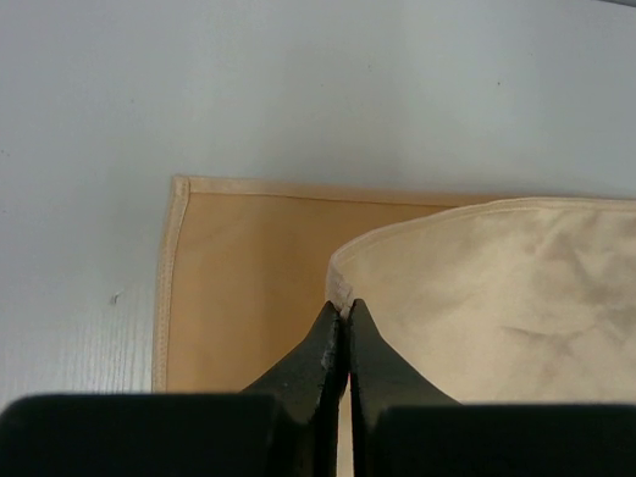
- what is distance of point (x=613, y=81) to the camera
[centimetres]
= 32
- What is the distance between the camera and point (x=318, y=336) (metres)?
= 0.11
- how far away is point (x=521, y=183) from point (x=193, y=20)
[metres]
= 0.22
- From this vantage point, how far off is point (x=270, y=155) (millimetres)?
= 267
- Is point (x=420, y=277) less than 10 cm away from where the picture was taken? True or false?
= false
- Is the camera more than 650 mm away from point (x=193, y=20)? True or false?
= false
